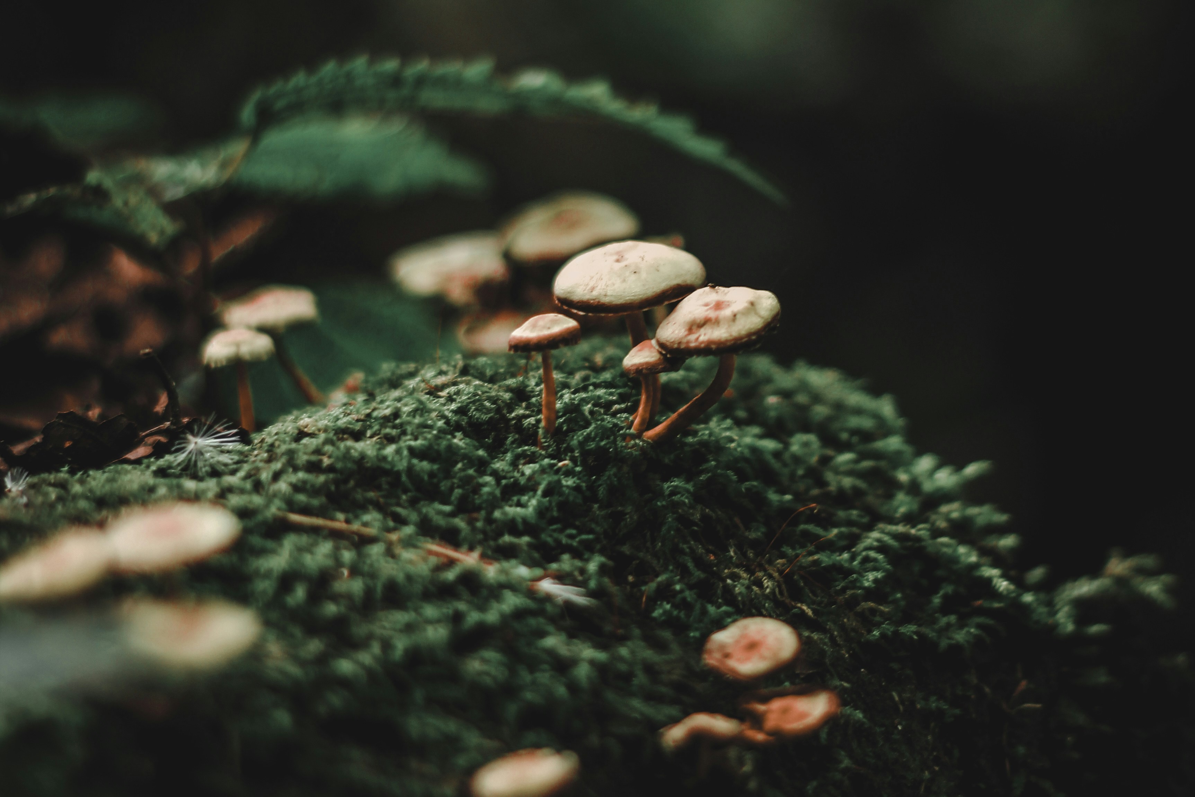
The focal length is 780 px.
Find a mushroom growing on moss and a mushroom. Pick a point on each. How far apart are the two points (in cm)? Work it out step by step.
Mushroom growing on moss: at (712, 338), depth ≈ 14.2 cm
Mushroom: at (629, 290), depth ≈ 15.4 cm
Offset in the image plane ≈ 1.8 cm
Depth offset = 15.4 - 14.2 = 1.2 cm
Distance = √(offset in the image plane² + depth offset²) = √(1.8² + 1.2²) = 2.2 cm
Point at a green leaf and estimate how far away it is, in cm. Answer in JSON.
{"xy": [479, 102], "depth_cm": 22.3}
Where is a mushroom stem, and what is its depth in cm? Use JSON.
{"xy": [696, 404], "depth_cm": 16.4}
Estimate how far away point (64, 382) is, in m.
0.220
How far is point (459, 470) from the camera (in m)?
0.152
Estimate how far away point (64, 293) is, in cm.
23.8
